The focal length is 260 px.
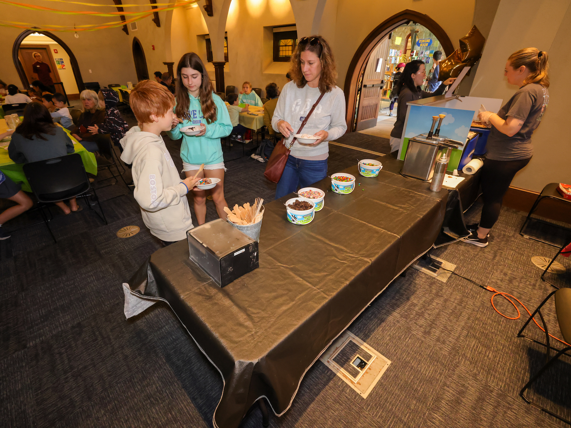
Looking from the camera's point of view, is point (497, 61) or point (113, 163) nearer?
point (497, 61)

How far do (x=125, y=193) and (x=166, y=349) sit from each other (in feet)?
8.86

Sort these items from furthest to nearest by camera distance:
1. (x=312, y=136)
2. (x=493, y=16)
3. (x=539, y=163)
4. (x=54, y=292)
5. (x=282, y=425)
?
(x=493, y=16)
(x=539, y=163)
(x=54, y=292)
(x=312, y=136)
(x=282, y=425)

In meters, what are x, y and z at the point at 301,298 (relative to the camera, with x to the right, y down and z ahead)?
(0.06, 0.33, 1.02)

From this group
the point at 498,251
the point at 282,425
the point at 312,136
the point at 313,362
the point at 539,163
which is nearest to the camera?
the point at 313,362

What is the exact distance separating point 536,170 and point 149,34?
12522 millimetres

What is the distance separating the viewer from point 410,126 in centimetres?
213

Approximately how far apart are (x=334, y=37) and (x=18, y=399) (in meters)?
6.97

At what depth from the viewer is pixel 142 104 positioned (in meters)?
1.30

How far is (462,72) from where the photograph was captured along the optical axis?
305 centimetres

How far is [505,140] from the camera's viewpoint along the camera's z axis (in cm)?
213

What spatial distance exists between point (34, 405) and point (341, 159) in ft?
14.9

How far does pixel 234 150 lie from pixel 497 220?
438 centimetres

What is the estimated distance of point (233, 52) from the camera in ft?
26.7

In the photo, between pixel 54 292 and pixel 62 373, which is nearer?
pixel 62 373

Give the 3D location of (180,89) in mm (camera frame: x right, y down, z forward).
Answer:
(-753, -884, 1845)

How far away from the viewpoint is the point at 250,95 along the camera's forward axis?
5.39m

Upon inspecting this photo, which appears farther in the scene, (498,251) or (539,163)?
(539,163)

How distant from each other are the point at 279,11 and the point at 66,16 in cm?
790

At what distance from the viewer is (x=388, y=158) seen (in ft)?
8.07

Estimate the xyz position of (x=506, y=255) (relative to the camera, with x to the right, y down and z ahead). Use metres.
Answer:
(2.04, 0.39, 2.51)

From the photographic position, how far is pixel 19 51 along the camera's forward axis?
1049 cm

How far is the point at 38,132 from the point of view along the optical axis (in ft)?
8.04
